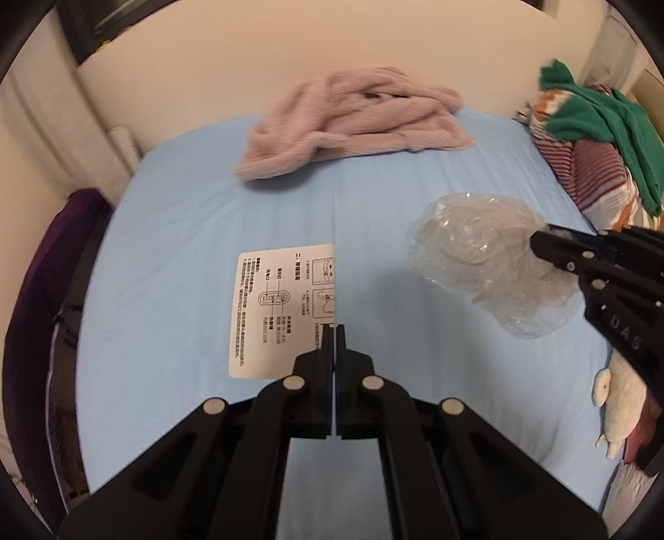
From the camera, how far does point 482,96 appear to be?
0.58 meters

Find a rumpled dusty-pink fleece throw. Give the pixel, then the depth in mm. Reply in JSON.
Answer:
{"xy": [357, 121], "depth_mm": 500}

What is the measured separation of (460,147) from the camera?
21.02 inches

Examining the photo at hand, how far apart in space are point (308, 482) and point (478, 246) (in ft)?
1.27

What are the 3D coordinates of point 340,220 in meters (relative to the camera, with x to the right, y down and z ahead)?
(0.013, -0.091, 0.463)

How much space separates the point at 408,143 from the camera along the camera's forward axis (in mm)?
505

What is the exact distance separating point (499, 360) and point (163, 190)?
2.823ft

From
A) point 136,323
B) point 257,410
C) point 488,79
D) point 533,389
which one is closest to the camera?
point 257,410

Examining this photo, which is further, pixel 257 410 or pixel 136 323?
pixel 136 323

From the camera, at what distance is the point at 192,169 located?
0.58m

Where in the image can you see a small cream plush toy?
[618,399]

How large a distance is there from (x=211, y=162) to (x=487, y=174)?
711 mm

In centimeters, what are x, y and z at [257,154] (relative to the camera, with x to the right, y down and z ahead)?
(-14.0, -21.4, 42.1)

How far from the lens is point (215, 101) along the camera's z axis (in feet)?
1.99

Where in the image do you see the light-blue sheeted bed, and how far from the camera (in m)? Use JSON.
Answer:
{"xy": [174, 258], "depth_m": 0.459}

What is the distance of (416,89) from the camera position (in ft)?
1.65

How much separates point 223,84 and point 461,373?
3.015 ft

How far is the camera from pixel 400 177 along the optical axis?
502 mm

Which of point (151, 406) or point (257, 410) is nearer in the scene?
point (257, 410)

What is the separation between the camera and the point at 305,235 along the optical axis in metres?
0.45
